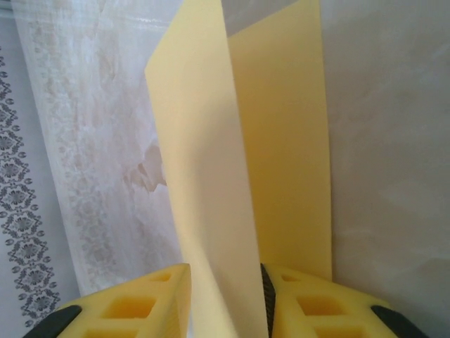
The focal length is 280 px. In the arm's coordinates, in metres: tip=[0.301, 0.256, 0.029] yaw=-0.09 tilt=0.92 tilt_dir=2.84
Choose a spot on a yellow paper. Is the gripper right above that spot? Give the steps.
Yellow paper: pixel (275, 53)
Spot straight below the gripper: (266, 256)
Offset right in the picture ~ 0.001 m
Offset up in the picture ~ 0.070 m
Picture right, in the arm's axes = (cos(yaw), sin(yaw)) = (cos(-0.09), sin(-0.09)) = (0.996, -0.090)
Picture up, in the arm's axes = (-sin(yaw), cos(yaw)) = (0.090, 0.996)
Move = offset right * picture right + offset up * picture up = 0.001 * (0.996, -0.090) + 0.070 * (0.090, 0.996) = (0.007, 0.070) m
Target = tip + move = (0.301, 0.256) + (0.007, 0.070) = (0.308, 0.326) m
Length of the move = sqrt(0.007**2 + 0.070**2) = 0.070 m
Lined up (within 0.02 m)? 0.070 >= 0.02, so no
